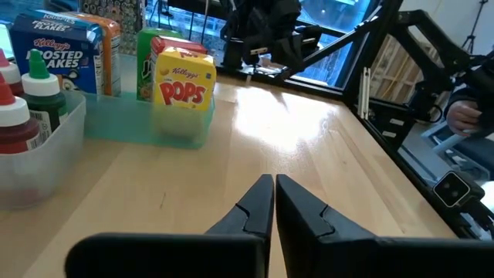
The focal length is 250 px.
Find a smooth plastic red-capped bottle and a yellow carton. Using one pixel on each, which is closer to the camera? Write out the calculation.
Smooth plastic red-capped bottle: pixel (19, 127), depth ≈ 19.9 cm
Yellow carton: pixel (184, 69), depth ≈ 31.9 cm
Compare the depths: 19.9 < 31.9
Closer: smooth plastic red-capped bottle
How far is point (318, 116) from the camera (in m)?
0.600
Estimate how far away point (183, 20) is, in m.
1.133
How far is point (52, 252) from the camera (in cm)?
19.9
